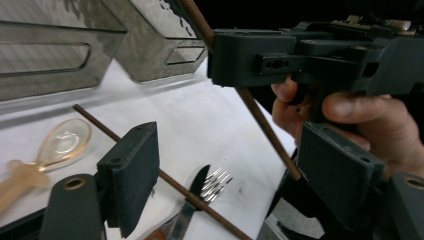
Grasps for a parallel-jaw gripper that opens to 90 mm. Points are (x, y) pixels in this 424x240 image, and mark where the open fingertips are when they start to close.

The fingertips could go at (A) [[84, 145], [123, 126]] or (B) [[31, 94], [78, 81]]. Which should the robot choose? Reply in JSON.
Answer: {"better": "A", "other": "misses"}

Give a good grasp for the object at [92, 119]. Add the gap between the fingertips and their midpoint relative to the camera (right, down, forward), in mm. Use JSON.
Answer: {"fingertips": [[81, 130], [104, 118]], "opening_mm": 27, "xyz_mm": [-114, 4, 209]}

